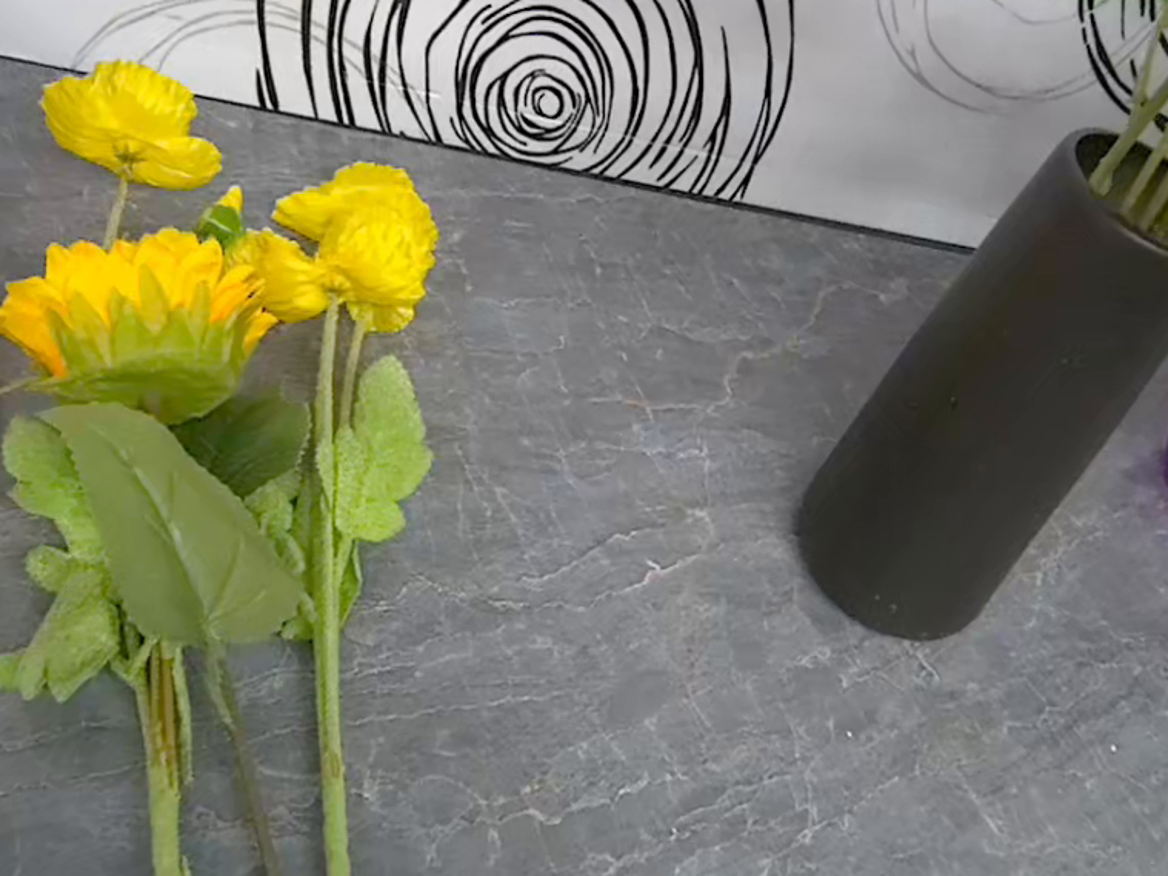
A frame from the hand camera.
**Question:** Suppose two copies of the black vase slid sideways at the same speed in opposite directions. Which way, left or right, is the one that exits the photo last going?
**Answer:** Left.

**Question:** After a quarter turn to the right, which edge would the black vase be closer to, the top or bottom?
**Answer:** Bottom.

